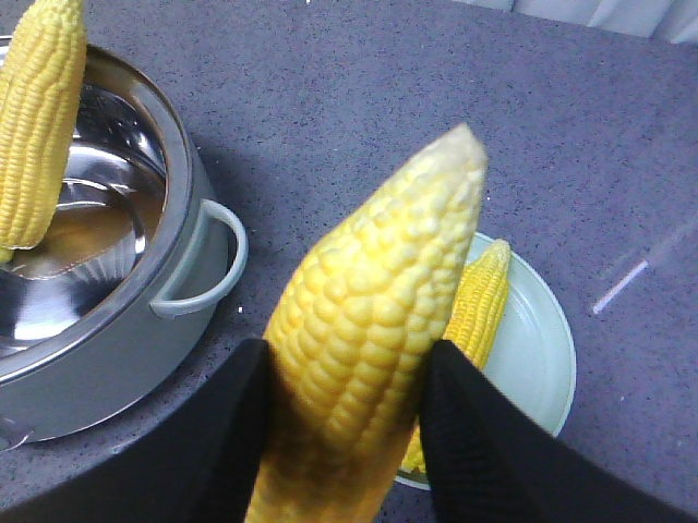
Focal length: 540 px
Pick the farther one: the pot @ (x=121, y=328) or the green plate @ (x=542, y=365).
The green plate

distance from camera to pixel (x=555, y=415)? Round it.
0.37 m

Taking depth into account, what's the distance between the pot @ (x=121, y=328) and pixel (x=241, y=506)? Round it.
0.24 m

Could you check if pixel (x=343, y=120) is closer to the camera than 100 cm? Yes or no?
Yes

